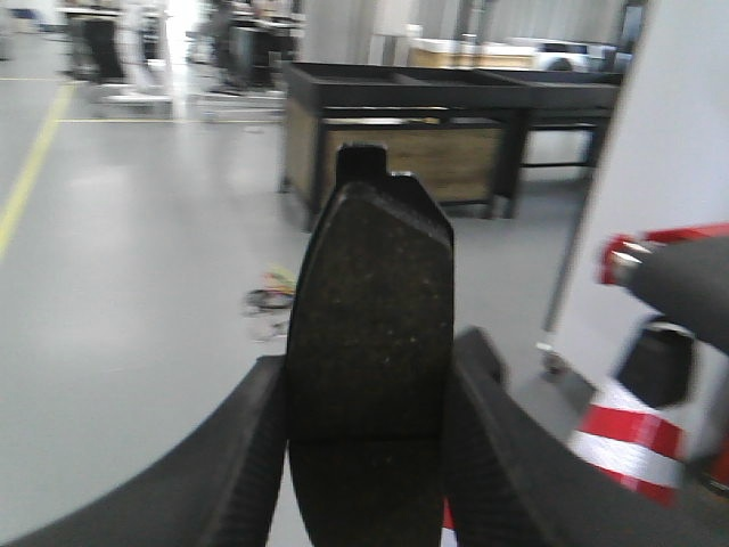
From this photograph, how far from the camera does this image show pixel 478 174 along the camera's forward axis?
3103mm

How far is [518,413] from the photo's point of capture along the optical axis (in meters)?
0.096

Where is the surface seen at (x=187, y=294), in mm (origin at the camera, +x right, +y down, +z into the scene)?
(-683, 151, 2201)

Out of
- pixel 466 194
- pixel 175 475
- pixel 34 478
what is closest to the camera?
pixel 175 475

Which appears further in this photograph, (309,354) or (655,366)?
(655,366)

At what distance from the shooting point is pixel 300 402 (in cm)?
11.9

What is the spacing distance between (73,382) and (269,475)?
6.012 ft

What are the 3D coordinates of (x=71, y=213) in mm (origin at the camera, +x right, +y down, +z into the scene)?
(-1466, -213, 2857)

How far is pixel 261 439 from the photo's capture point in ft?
0.304

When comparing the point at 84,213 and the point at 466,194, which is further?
the point at 466,194

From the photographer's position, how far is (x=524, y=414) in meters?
0.097

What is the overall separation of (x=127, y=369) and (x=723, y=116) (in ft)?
5.692

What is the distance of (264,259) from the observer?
254.6cm

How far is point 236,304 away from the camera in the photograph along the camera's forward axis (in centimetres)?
215.6

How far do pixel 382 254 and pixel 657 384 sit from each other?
3.310 feet

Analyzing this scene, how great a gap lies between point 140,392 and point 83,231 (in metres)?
1.304

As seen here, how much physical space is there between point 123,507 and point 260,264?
96.56 inches

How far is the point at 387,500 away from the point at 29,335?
2.092m

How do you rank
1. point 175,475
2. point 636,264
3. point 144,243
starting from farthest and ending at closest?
point 144,243 → point 636,264 → point 175,475

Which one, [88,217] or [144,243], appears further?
[88,217]

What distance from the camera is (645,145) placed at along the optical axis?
1442mm

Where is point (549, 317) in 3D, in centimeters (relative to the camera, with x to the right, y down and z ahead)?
(62.6, 20.7, 189.2)

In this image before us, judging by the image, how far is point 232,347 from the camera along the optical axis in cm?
190.7
